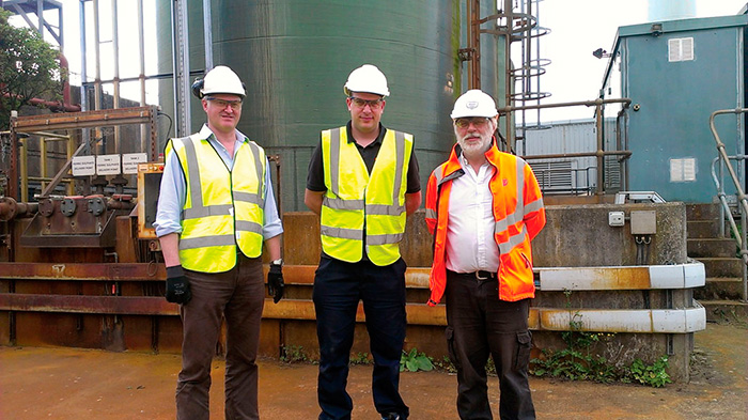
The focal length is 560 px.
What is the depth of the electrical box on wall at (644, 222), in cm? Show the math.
Edge pixels: (629, 222), (656, 222)
Real size: about 19.0 cm
Size in the image = 656 - 629 = 27 px
Distance from the camera = focal length * real size / size in the image = 560 * 19.0 / 27 = 394.1 cm
